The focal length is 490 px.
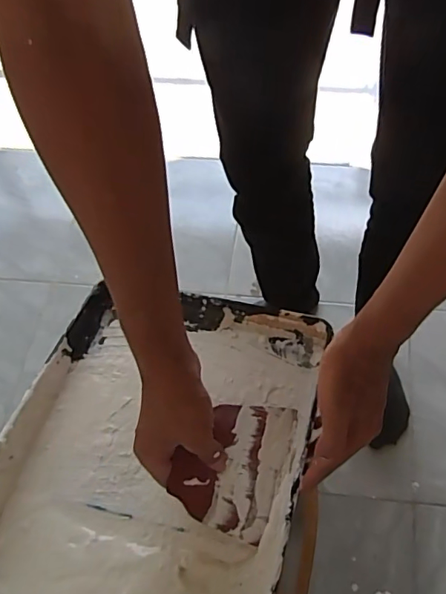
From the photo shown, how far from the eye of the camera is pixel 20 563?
17.34 inches

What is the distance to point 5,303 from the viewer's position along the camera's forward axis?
1.13 m

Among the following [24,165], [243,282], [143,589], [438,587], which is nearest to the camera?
[143,589]

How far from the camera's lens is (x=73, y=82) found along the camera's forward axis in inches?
12.01

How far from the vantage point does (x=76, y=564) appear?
43.6 cm

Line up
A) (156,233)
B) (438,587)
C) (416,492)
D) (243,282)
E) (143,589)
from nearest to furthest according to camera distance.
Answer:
1. (156,233)
2. (143,589)
3. (438,587)
4. (416,492)
5. (243,282)

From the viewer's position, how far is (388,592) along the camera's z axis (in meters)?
0.76

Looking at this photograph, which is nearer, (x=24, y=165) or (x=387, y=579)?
(x=387, y=579)

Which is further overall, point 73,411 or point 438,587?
point 438,587

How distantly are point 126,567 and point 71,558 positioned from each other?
0.05m

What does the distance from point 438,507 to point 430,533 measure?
0.153 feet

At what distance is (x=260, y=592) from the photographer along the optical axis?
1.317 feet

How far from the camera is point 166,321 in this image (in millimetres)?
382

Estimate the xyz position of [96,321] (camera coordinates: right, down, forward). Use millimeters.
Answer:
(-141, 29, 571)

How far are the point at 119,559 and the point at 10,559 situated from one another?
3.78 inches

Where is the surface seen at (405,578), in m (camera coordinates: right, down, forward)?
(0.305, 0.472, 0.769)

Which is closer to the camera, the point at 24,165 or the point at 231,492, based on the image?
the point at 231,492

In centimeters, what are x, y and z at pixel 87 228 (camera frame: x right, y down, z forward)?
(-9.2, -4.6, 35.1)

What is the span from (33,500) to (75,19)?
397 millimetres

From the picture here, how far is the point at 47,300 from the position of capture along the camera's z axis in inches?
44.41

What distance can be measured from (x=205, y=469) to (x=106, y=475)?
0.354 feet

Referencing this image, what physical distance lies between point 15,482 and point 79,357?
13.8cm

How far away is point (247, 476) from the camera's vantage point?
0.44 metres
